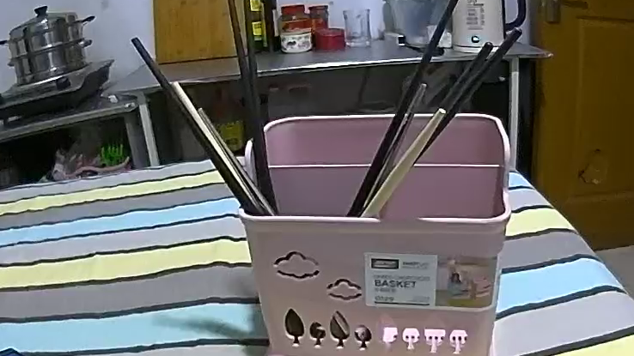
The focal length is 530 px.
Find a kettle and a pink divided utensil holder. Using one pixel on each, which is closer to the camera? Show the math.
Kettle: pixel (478, 21), depth ≈ 123.3 cm
Pink divided utensil holder: pixel (401, 287), depth ≈ 28.3 cm
Compare the depths: 28.3 < 123.3
Answer: pink divided utensil holder
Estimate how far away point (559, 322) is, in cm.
33.8
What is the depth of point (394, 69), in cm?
162.1
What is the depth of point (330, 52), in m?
1.473
